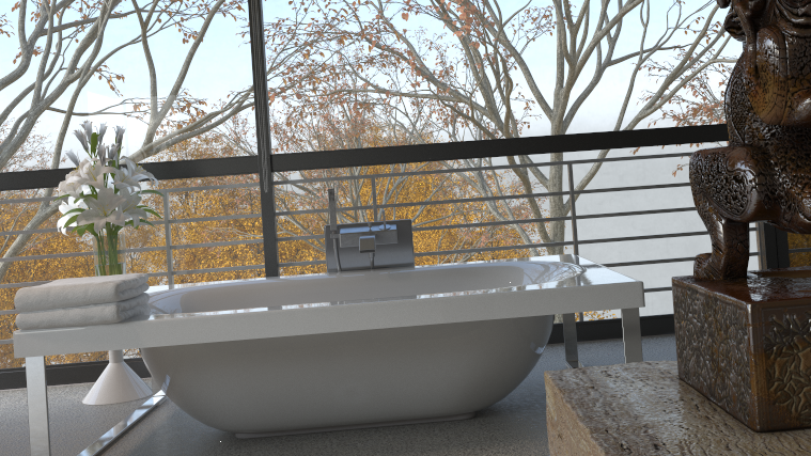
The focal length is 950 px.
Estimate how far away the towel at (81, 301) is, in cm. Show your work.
Endpoints: (15, 308), (148, 297)
Real size ~ 42.8 cm
Apparent size = sqrt((148 - 15)**2 + (308 - 297)**2) = 133 px
Distance = focal length * real size / apparent size = 950 * 42.8 / 133 = 305.7 cm
